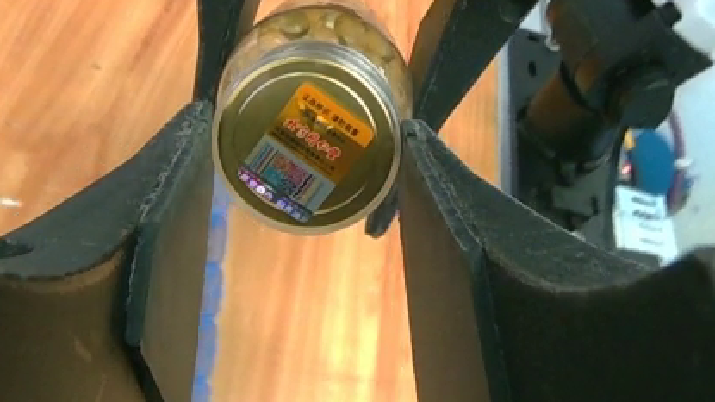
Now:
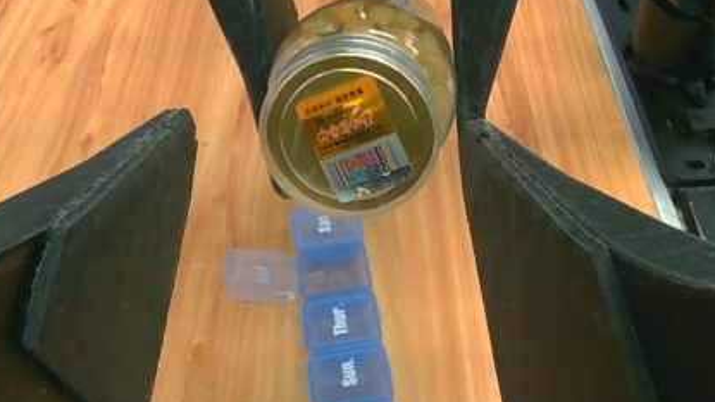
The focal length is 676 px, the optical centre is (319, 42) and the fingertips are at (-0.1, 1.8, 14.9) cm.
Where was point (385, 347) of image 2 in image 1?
[216, 325]
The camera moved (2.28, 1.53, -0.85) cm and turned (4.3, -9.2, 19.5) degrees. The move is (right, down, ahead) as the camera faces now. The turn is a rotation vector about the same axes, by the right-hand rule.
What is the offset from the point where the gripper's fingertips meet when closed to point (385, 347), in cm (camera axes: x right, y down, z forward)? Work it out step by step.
In image 1: (216, 325)
Lens distortion: small
Corrected for the turn = (216, 325) rotated by (-4.3, 9.2, -19.5) degrees = (434, 386)
Disparity in x = 434 − 385 = 49 px
Pixels from centre = 434 − 319 = 115 px
Depth = (focal length × move right − pixels from centre × move ahead) / disparity = (676 × 2.28 − 115 × (-0.85)) / 49 = (1541.28 − (-97.75)) / 49 = 1639.03 / 49 = 33.4 cm
Right of the camera = (x − centre x) × depth / focal length = (385 − 319) × 33.4 / 676 = 3.3 cm
Down from the camera = (y − centre y) × depth / focal length = (347 − 42) × 33.4 / 676 = 15.1 cm
From the fingertips = (right, down, depth) − fingertips = (3.3, 15.1, 33.4) − (-0.1, 1.8, 14.9) = (3.4, 13.3, 18.5) cm
If I closed now, would that point be between the fingertips? no
